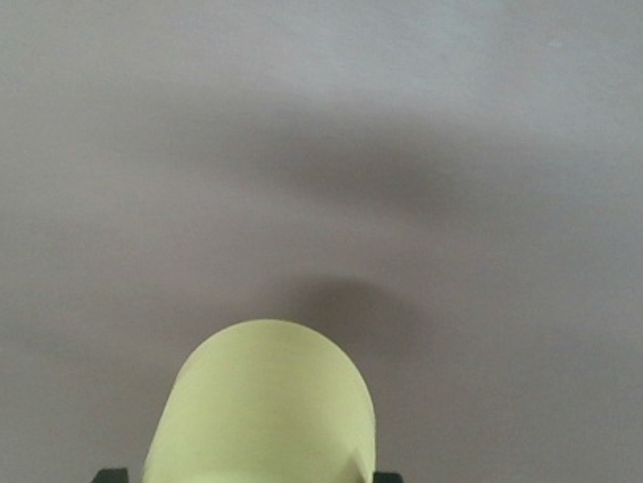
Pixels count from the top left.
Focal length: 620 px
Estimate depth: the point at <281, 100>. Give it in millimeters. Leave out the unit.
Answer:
297
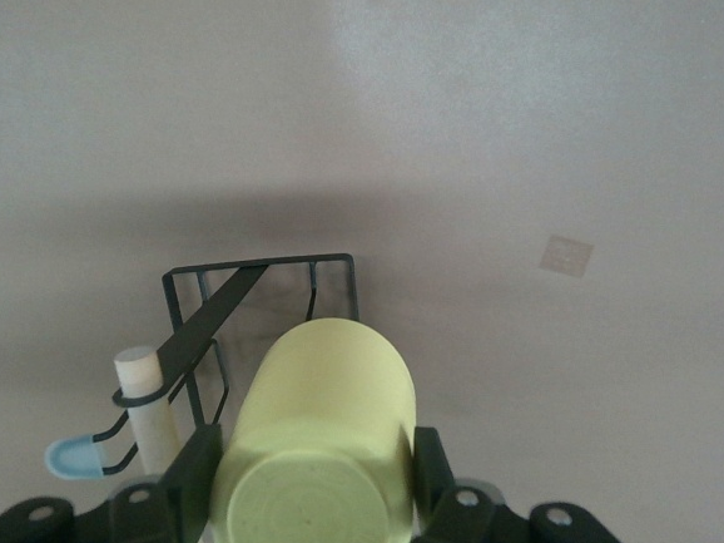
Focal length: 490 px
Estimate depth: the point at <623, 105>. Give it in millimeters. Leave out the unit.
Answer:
295
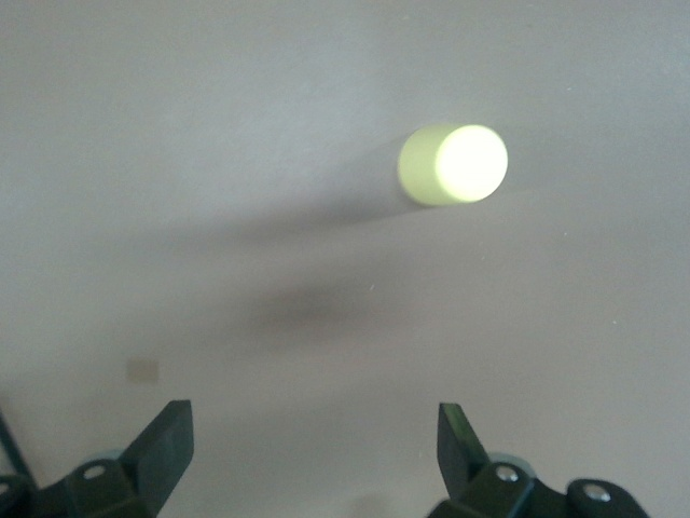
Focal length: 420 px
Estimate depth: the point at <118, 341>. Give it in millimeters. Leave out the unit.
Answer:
396
